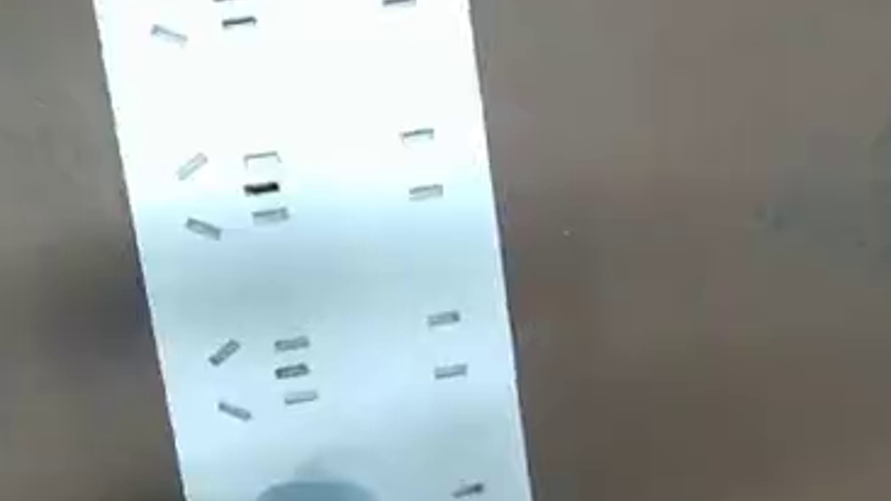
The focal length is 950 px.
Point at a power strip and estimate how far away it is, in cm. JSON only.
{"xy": [300, 149], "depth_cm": 20.9}
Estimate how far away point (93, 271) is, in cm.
22.5
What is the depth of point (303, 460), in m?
0.218
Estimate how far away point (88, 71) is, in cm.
21.8
